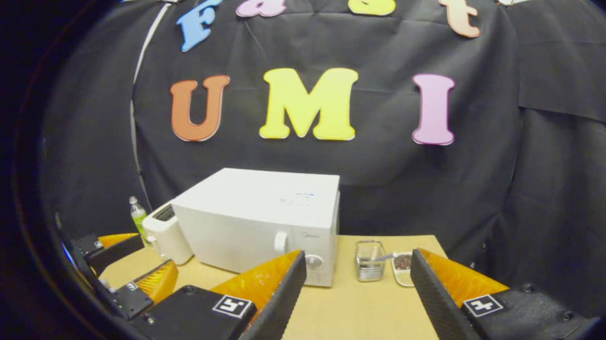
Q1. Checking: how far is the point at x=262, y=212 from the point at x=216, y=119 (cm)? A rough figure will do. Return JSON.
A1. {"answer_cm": 49}

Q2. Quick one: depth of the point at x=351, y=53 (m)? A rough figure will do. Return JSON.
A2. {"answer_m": 0.61}

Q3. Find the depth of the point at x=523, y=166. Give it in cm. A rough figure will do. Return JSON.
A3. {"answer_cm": 47}

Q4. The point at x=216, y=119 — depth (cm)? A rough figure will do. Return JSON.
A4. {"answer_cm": 73}

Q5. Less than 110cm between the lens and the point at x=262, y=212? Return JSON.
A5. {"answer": true}

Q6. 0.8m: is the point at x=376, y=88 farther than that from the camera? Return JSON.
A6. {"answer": false}

